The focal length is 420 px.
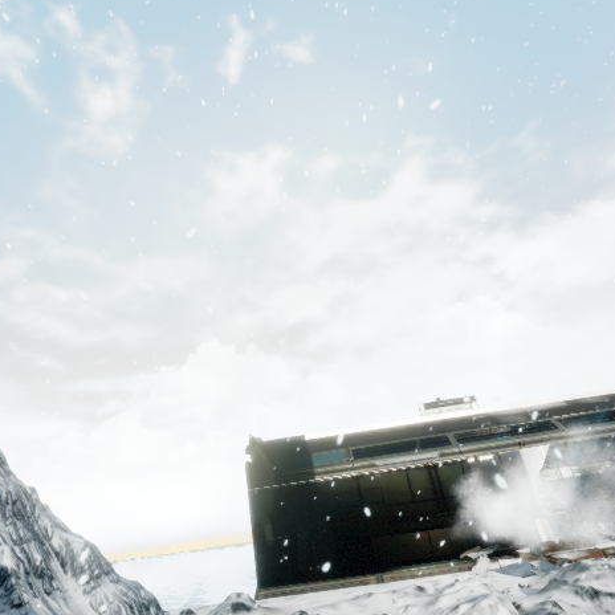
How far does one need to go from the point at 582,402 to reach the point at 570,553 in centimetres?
726

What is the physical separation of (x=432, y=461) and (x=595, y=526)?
17.1ft

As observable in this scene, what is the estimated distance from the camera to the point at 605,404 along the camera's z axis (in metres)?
17.4

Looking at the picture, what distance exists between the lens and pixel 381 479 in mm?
14166

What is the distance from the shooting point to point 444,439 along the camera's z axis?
1998 centimetres

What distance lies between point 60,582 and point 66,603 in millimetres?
493

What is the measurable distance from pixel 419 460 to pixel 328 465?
9.99 ft

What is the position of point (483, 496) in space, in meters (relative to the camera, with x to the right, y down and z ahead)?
(5.43, 6.01, 14.21)

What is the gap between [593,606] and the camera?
900 centimetres

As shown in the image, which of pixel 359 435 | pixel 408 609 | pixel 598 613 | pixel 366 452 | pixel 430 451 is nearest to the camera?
pixel 598 613

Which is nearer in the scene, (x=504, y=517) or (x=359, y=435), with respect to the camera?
(x=504, y=517)

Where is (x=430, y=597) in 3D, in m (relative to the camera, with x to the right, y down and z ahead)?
(2.76, 6.75, 10.33)

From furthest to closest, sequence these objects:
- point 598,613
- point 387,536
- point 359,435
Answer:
point 359,435, point 387,536, point 598,613

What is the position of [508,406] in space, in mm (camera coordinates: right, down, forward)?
(7943, 4030, 18178)

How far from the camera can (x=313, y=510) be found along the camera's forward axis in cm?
1378

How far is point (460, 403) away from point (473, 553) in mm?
8650

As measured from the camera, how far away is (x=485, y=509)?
46.1 feet

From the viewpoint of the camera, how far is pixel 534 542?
13043 millimetres

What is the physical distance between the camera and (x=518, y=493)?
13.8 metres

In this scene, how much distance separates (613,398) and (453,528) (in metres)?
8.98

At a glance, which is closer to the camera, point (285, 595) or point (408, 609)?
point (408, 609)

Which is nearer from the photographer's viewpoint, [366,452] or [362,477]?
[362,477]

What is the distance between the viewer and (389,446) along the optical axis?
19780 millimetres
